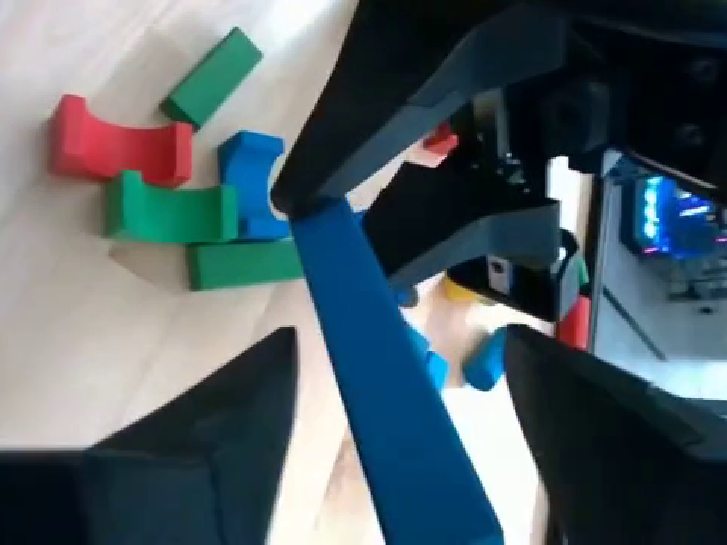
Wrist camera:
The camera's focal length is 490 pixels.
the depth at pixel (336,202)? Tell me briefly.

Seen from the camera, pixel (336,202) lies at a depth of 11 centimeters.

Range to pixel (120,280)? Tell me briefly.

Pixel (120,280) sits 25 centimeters from the camera.

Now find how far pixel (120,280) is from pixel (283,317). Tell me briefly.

Pixel (283,317) and pixel (120,280) sit about 10 centimeters from each other.

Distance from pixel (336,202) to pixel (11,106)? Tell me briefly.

The estimated distance from pixel (336,202) to pixel (11,106) is 20 centimeters.

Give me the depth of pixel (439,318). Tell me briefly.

From where the picture was taken, pixel (439,318) is about 43 centimeters away.

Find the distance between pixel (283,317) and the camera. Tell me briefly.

Along the camera's viewing axis, pixel (283,317) is 32 centimeters out.

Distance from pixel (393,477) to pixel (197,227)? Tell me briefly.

Pixel (393,477) lies at a distance from pixel (197,227) of about 22 centimeters.

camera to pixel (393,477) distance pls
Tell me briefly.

From the viewpoint of this photo, pixel (393,477) is 7 centimeters away.

